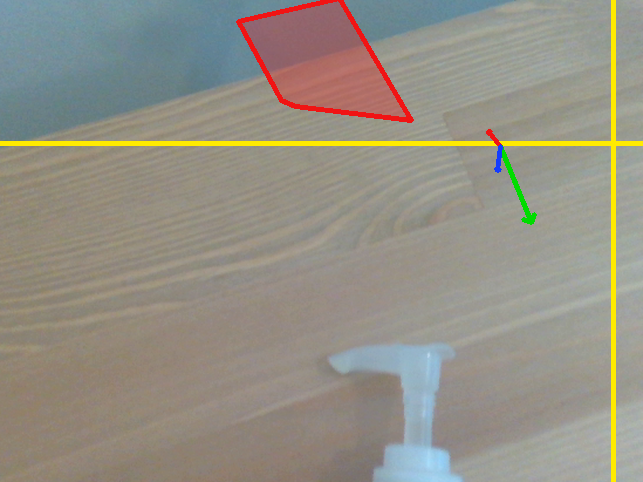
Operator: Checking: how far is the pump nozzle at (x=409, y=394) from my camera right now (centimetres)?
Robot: 24.0 cm
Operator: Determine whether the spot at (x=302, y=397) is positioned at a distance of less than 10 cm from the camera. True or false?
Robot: false
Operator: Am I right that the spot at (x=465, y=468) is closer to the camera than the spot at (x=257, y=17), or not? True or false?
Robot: true
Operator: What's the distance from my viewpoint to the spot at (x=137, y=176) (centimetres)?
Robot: 28.7 cm
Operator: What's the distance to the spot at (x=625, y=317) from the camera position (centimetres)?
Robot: 25.8 cm
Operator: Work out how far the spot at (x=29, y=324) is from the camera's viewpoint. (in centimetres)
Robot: 26.6 cm
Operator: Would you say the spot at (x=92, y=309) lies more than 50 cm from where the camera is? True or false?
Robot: false
